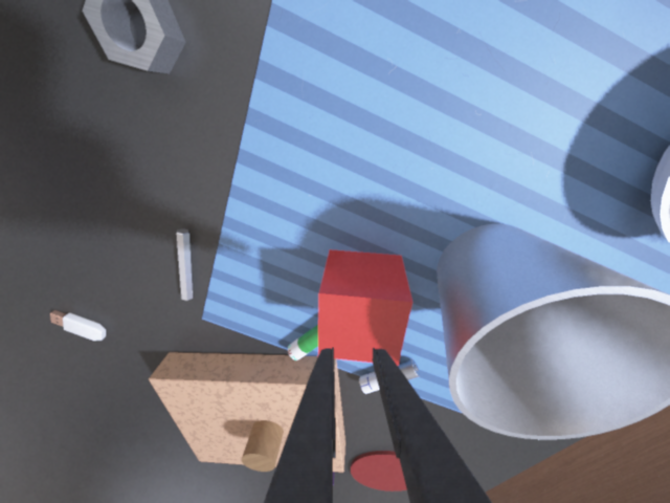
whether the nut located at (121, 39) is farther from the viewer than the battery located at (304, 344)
nope
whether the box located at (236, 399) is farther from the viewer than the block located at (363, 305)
yep
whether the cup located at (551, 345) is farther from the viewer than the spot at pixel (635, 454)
nope
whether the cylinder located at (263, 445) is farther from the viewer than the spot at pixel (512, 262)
yep
